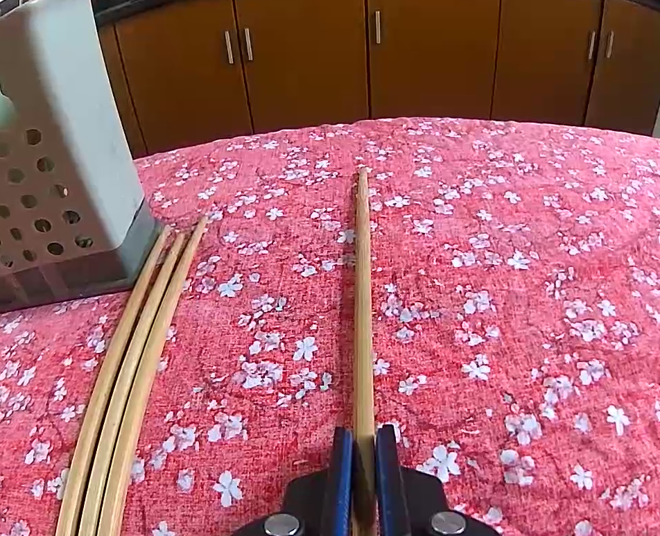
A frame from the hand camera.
What's the depth of the point at (x=538, y=191) in this frame?
Roughly 9 inches from the viewpoint.
What's the depth of the point at (x=97, y=292) in this frame?
Roughly 8 inches from the viewpoint.
What's the depth of the point at (x=301, y=462) in this frame?
Roughly 5 inches from the viewpoint.
